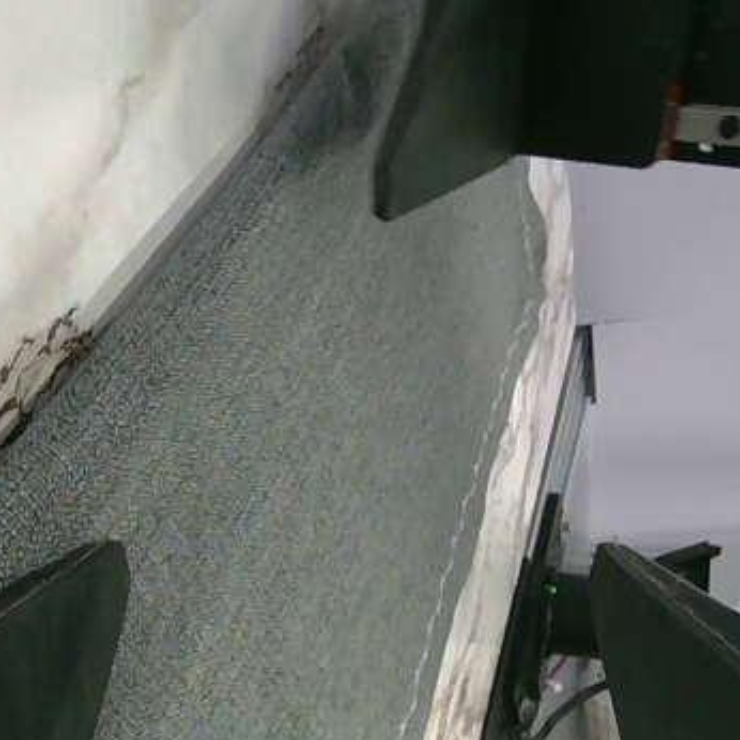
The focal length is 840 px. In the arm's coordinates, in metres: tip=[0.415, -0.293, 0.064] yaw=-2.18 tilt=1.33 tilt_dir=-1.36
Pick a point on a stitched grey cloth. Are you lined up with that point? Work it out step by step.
Stitched grey cloth: at (283, 422)
Going straight down, the gripper lands at: (136, 544)
Error right in the picture ≈ 0.064 m
Error up in the picture ≈ 0.022 m
Picture right, in the arm's axes = (cos(yaw), sin(yaw)) = (cos(-2.18), sin(-2.18)) = (-0.572, -0.820)
Picture up, in the arm's axes = (-sin(yaw), cos(yaw)) = (0.820, -0.572)
Move = error right × picture right + error up × picture up = 0.064 × (-0.572, -0.820) + 0.022 × (0.820, -0.572) = (-0.019, -0.065) m
Target = tip + move = (0.415, -0.293) + (-0.019, -0.065) = (0.396, -0.358) m
Distance to move = √((-0.019)² + (-0.065)²) = 0.068 m
Lined up (within 0.02 m)? 0.068 ≥ 0.02, so no
